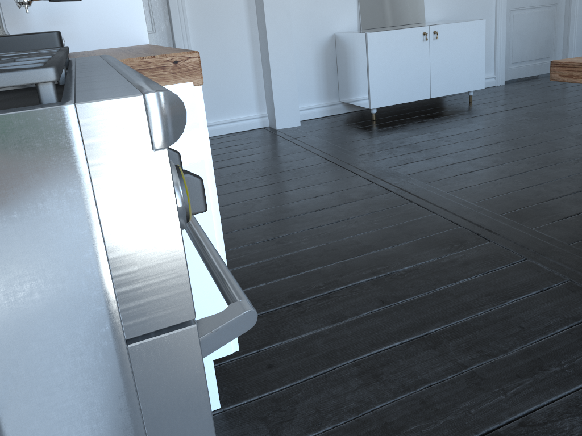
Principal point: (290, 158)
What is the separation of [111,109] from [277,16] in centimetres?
385

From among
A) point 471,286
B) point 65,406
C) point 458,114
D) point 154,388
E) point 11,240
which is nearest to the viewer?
point 11,240

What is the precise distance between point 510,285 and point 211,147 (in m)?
2.62

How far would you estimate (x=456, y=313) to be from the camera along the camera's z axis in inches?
61.0

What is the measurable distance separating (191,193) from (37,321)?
166mm

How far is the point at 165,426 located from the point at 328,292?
1367mm

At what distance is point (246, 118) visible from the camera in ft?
14.1

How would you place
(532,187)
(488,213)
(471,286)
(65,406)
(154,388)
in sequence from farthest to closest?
1. (532,187)
2. (488,213)
3. (471,286)
4. (154,388)
5. (65,406)

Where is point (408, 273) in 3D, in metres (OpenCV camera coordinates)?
(0.42, 0.41, 1.80)

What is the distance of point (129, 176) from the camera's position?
348 mm

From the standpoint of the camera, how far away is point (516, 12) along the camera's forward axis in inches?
208

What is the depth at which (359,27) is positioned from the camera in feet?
14.9

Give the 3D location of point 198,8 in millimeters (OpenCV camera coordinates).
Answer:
(-731, -1191, 3964)

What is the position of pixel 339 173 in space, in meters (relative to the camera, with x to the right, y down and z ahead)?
(0.29, 0.09, 2.97)

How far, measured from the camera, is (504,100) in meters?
4.54

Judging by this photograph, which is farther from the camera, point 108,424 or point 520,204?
point 520,204

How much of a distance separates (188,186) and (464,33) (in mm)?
4325

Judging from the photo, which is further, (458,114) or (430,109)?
(430,109)

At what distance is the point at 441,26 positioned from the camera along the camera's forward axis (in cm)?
422

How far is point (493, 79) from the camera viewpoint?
5.28 meters

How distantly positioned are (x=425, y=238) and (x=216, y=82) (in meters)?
2.59

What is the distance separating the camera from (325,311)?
1.62 meters

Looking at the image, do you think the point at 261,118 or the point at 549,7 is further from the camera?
the point at 549,7
